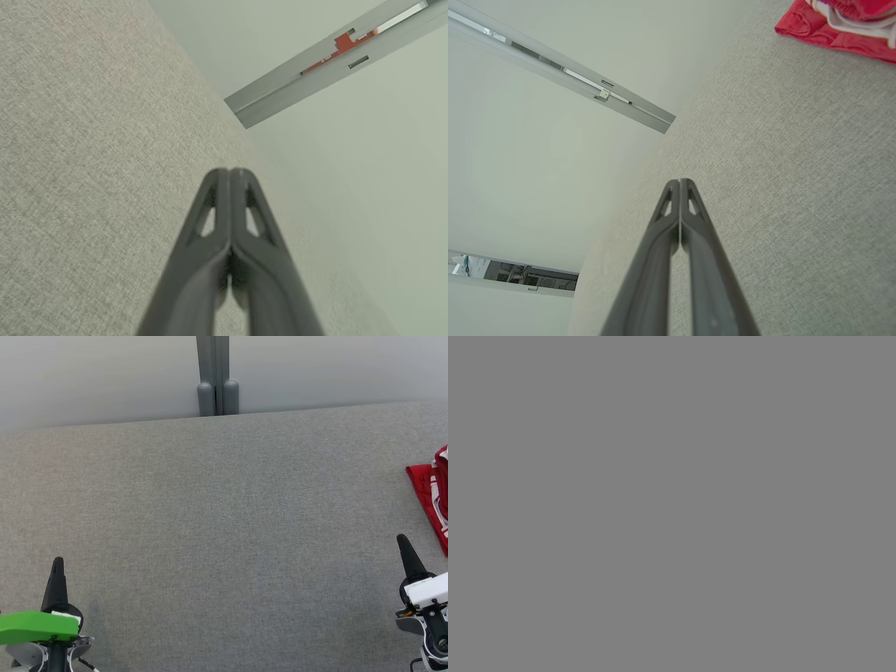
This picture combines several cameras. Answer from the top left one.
Prompt: Check whether the distance from the camera to pixel (434, 195) is below 50 centimetres.
Response: no

Prompt: What's the camera depth reading for pixel (130, 183)? Answer in cm. Use a full sentence.
Response: The camera sees pixel (130, 183) at a depth of 25.4 centimetres.

Prompt: How much distance separates the camera from pixel (95, 265)? Answer in cm. Use a full sentence.
Response: Pixel (95, 265) has a depth from the camera of 20.8 centimetres.

Prompt: Is the distance from the camera to pixel (197, 158) greater than the distance to pixel (433, 193)?
Response: no

Prompt: Compute the depth of pixel (226, 78) in camera coordinates. Answer in cm. Use a full sentence.
Response: In this image, the depth of pixel (226, 78) is roughly 77.1 centimetres.

Prompt: In this picture, how far from the camera is pixel (35, 64)? Answer in cm. Use a full sentence.
Response: The camera sees pixel (35, 64) at a depth of 23.2 centimetres.

Prompt: Quick check: how far is pixel (197, 158) from pixel (433, 193)? Answer in cm. Use a full sentence.
Response: The real-world distance between pixel (197, 158) and pixel (433, 193) is approximately 67.7 centimetres.

